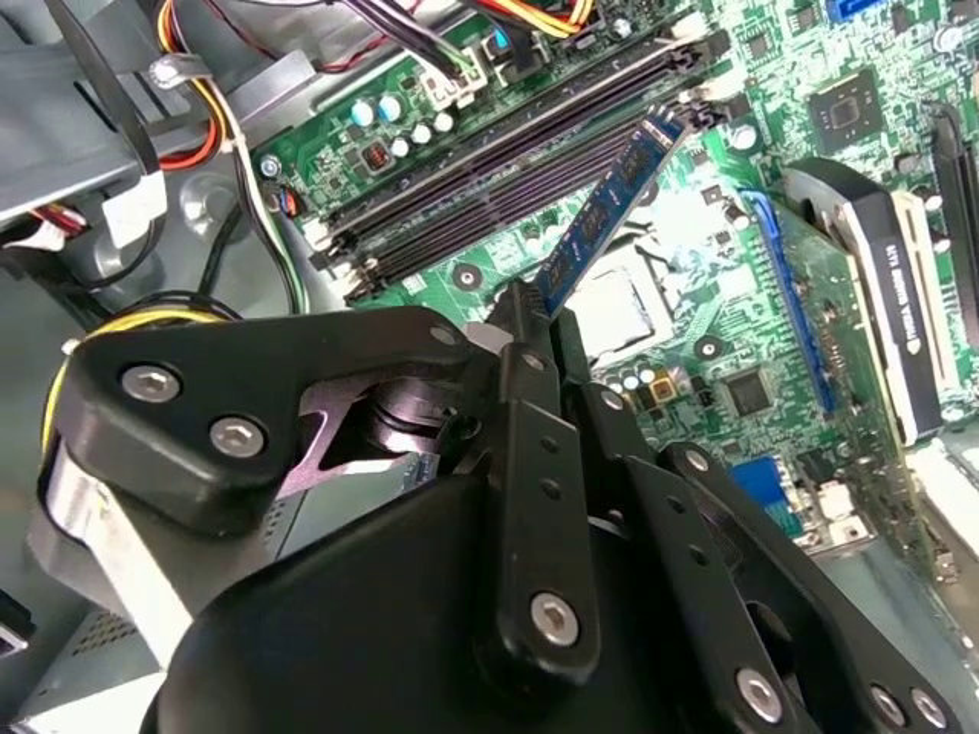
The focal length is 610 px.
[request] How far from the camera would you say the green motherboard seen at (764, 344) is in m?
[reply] 0.255
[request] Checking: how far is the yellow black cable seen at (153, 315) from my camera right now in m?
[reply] 0.204
